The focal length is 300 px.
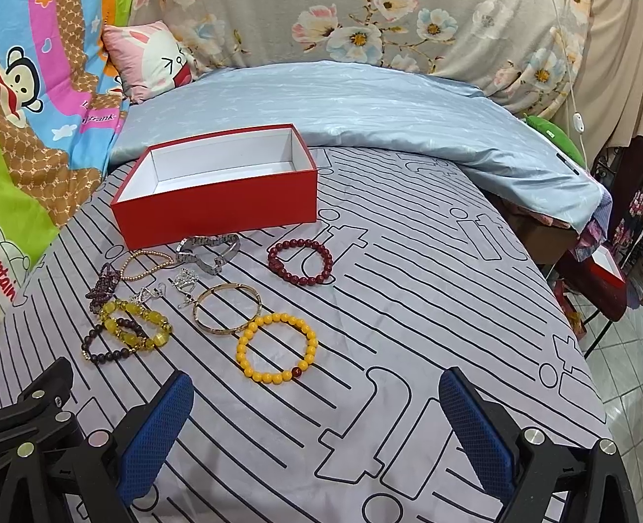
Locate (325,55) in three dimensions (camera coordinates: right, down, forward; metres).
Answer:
(0.020, -0.853, 1.049)

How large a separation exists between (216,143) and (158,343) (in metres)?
0.321

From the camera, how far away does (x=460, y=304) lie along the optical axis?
264mm

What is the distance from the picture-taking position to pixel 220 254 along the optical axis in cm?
29.3

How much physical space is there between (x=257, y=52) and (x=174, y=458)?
1325 mm

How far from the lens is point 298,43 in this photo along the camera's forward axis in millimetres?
999

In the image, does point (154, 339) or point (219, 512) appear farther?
point (154, 339)

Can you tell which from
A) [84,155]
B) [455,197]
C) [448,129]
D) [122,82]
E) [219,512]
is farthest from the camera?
[122,82]

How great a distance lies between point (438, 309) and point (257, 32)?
1.233 metres

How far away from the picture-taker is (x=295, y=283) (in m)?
0.279

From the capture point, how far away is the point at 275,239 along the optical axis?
12.76 inches

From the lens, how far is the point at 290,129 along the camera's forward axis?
0.440 metres

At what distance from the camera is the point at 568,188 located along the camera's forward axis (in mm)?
522

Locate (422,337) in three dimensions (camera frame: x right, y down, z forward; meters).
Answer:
(0.084, 0.062, 0.238)

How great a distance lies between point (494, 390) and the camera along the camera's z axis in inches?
7.86

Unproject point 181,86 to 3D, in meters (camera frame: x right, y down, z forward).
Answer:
(-0.519, -0.672, 0.925)

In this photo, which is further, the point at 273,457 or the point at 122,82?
the point at 122,82

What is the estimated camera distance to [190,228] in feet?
1.024

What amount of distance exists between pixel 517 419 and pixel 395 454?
4.21 inches

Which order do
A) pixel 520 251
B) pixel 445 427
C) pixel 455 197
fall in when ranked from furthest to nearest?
1. pixel 455 197
2. pixel 520 251
3. pixel 445 427

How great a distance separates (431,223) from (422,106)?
0.571 m

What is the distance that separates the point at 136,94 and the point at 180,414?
1.088 metres

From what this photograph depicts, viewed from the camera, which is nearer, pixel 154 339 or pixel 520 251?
pixel 154 339
